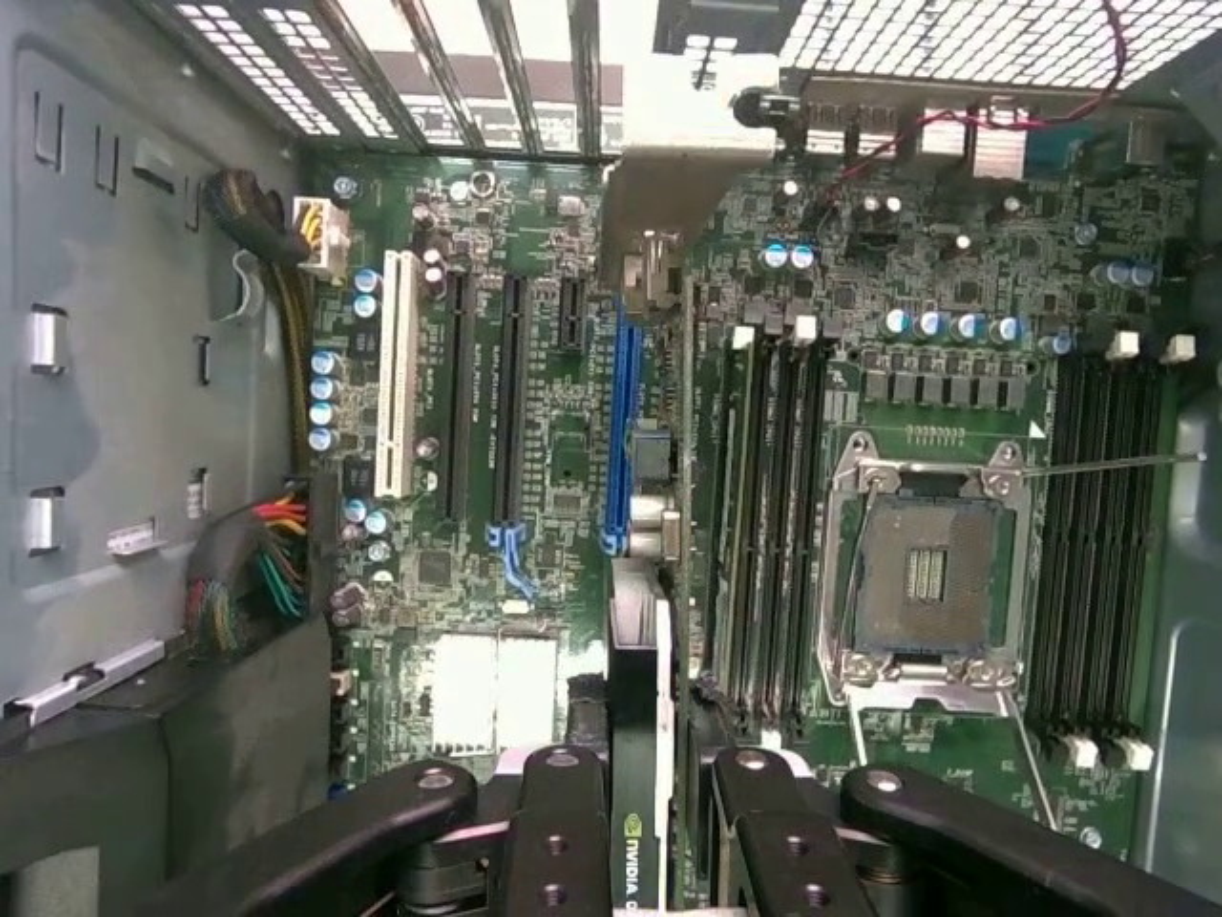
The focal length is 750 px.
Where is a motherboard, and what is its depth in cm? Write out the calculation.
Location: (905, 354)
Opposite edges: (315, 429), (1163, 506)
Size in the image = √((1163 − 315)² + (506 − 429)²) = 851 px
True size ≈ 31.4 cm
Distance = focal length × true size ÷ size in the image = 750 × 31.4 ÷ 851 = 27.7 cm
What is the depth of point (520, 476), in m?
0.274
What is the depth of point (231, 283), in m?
0.231
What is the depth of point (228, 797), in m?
0.191
